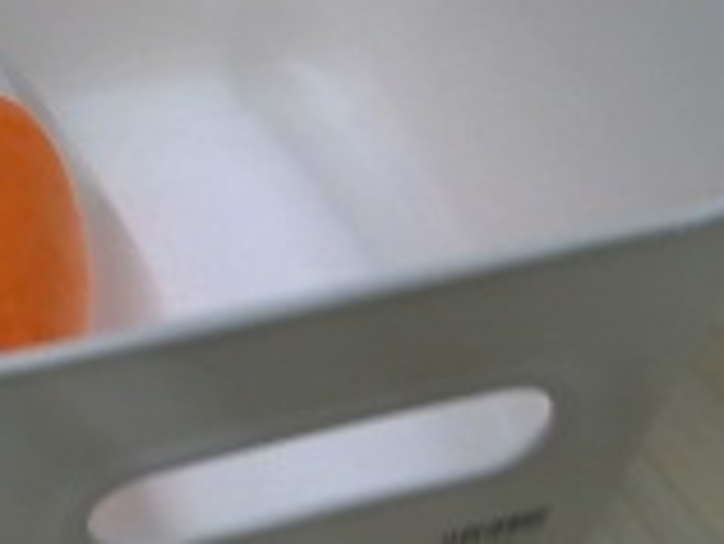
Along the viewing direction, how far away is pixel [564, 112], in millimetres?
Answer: Approximately 274 millimetres.
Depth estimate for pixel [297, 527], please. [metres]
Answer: 0.187 metres from the camera.
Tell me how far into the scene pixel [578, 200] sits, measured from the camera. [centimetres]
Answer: 27.3 centimetres.
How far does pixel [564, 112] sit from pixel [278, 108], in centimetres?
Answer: Approximately 14.9 centimetres.
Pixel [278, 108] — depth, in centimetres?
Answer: Depth: 39.4 centimetres.
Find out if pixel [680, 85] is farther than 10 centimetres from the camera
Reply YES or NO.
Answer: YES
